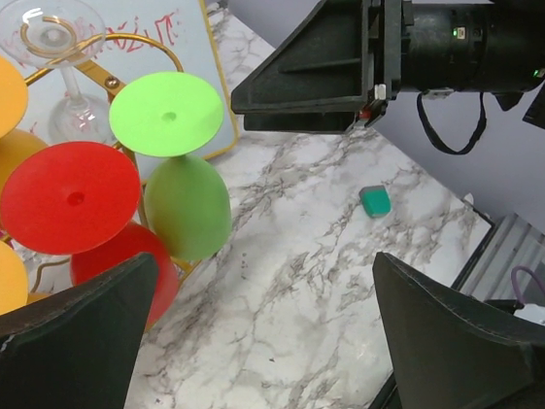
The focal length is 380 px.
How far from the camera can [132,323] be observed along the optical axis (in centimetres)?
12.6

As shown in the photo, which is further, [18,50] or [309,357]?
[309,357]

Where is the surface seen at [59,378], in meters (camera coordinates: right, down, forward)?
(-0.048, 0.039, 0.085)

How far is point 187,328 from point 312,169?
1.109 ft

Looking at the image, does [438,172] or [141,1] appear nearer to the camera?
[141,1]

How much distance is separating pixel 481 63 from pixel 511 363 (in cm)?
22.7

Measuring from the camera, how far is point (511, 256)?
2.175ft

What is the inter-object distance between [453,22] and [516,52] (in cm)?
4.3

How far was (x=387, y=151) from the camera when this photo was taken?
72.8 centimetres

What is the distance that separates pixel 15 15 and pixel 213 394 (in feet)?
1.461

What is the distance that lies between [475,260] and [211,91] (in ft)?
1.893

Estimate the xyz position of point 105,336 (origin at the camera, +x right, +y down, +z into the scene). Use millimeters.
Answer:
(-47, 37, 107)

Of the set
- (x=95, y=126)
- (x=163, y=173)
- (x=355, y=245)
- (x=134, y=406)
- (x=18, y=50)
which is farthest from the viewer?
(x=355, y=245)

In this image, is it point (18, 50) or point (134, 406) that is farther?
point (134, 406)

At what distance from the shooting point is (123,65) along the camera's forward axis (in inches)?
20.21

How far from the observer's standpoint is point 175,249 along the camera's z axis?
347 mm

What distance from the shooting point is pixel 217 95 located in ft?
0.882

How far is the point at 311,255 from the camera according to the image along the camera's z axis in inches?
23.60

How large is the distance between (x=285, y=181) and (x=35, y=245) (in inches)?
18.87

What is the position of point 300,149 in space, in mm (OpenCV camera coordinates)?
(51, -100, 694)

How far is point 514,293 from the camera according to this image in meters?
0.628

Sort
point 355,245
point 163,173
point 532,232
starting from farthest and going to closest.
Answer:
1. point 532,232
2. point 355,245
3. point 163,173

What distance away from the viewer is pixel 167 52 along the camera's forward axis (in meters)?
0.293
